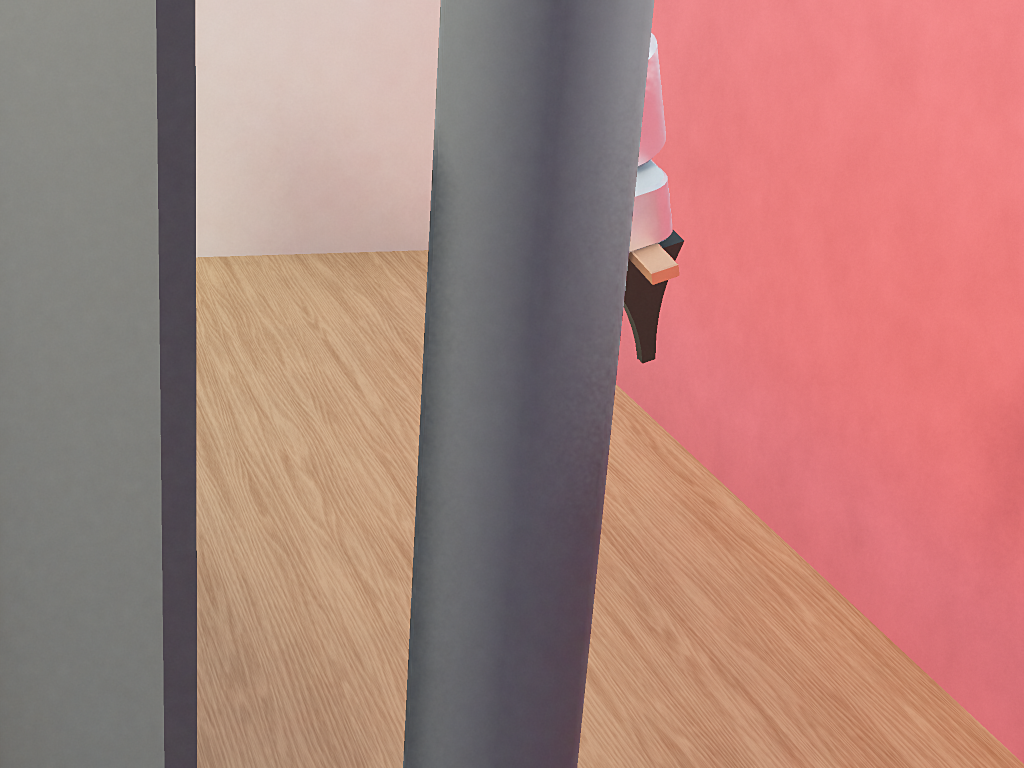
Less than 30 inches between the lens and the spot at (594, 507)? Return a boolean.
True
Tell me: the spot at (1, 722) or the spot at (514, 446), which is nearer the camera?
The spot at (514, 446).
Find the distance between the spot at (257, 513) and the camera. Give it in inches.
42.6 inches.
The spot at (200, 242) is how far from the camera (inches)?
63.6 inches.
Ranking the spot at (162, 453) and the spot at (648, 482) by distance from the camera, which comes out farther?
The spot at (648, 482).
